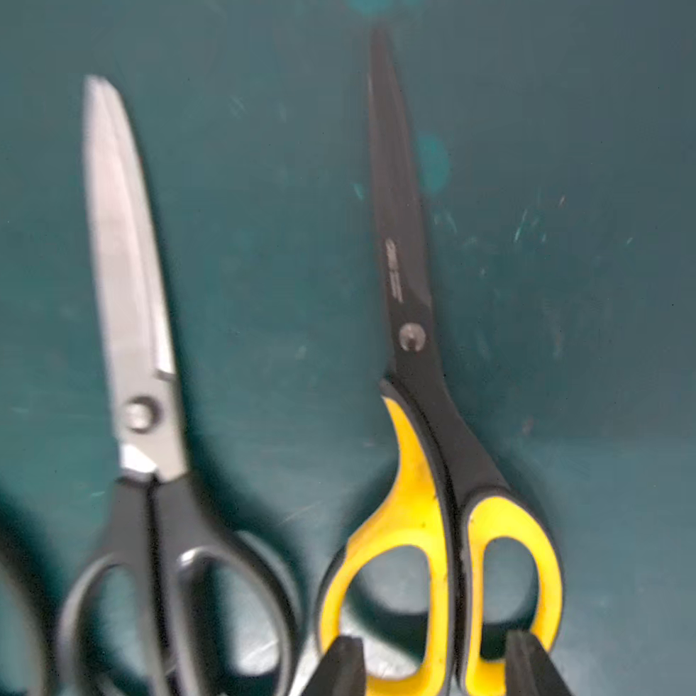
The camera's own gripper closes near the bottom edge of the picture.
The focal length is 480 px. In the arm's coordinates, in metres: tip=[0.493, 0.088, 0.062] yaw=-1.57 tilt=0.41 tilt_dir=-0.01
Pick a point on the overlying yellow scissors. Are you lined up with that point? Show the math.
Overlying yellow scissors: pixel (448, 506)
Where the gripper would land: (412, 577)
Error right in the picture ≈ 0.009 m
Error up in the picture ≈ 0.023 m
Picture right, in the arm's axes = (cos(yaw), sin(yaw)) = (cos(-1.57), sin(-1.57)) = (0.001, -1.000)
Picture up, in the arm's axes = (-sin(yaw), cos(yaw)) = (1.000, 0.001)
Move = error right * picture right + error up * picture up = 0.009 * (0.001, -1.000) + 0.023 * (1.000, 0.001) = (0.023, -0.009) m
New position = tip + move = (0.493, 0.088) + (0.023, -0.009) = (0.516, 0.079) m
Distance to move = sqrt(0.023^2 + (-0.009)^2) = 0.025 m
Lined up (within 0.02 m)? 0.025 >= 0.02, so no
